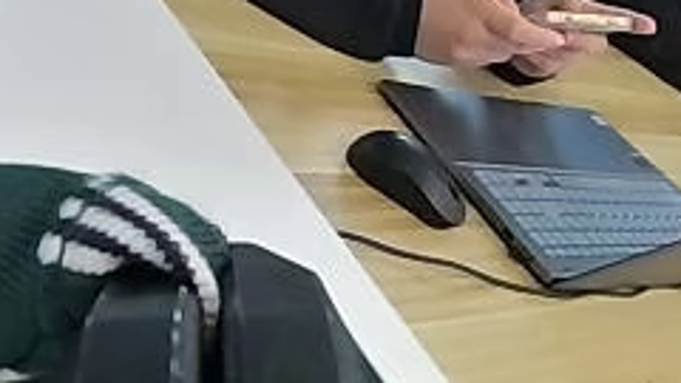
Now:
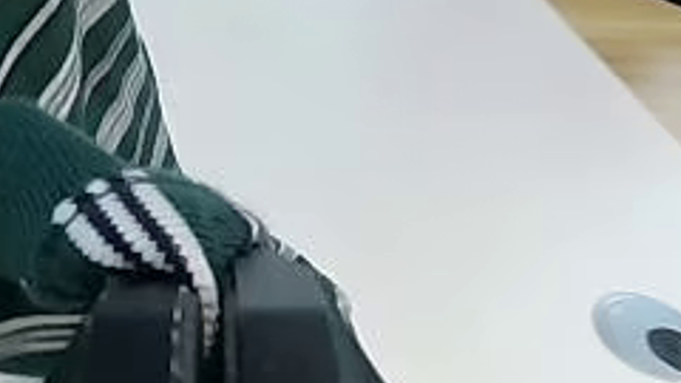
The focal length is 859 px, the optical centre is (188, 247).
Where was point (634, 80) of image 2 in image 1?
[246, 100]
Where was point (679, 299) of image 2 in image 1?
hidden
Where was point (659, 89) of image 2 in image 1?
[265, 110]
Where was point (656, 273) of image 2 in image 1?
hidden
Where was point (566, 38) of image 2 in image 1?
[186, 48]
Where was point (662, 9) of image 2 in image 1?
[275, 30]
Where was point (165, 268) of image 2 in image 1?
on the gripper
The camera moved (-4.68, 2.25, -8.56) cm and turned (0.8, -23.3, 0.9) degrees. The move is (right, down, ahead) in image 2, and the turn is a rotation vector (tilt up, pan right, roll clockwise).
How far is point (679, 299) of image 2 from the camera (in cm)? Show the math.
In image 1: hidden, so can't triangulate
Depth by eye ≈ 50.3 cm
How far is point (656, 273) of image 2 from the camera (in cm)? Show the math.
In image 1: hidden, so can't triangulate
Depth by eye ≈ 51.6 cm
